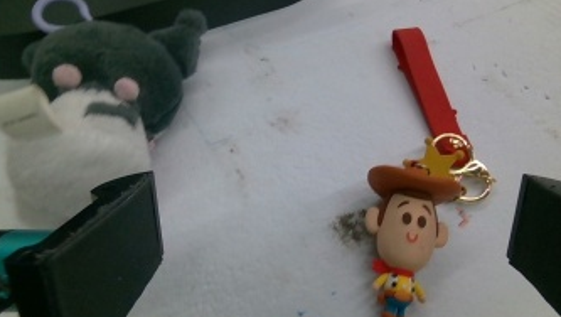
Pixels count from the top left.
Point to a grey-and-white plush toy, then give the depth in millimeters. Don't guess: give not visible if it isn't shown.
<85, 125>, 136 millimeters
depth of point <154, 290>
154 millimeters
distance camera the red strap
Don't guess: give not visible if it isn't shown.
221 millimeters
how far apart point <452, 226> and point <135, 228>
150 millimeters
